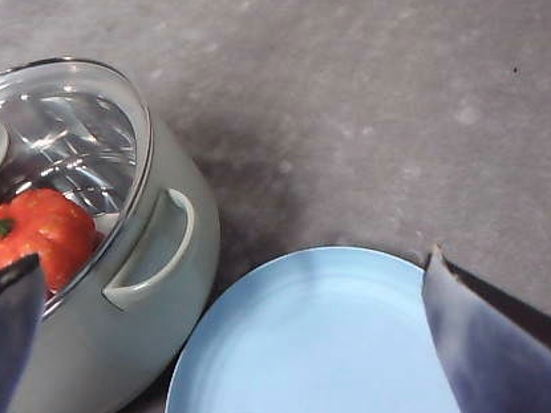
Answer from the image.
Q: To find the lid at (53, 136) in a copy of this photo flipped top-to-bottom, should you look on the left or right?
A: Left
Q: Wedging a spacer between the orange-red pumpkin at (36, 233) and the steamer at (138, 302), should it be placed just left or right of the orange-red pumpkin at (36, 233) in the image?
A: Right
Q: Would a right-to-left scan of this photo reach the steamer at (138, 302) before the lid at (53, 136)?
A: Yes
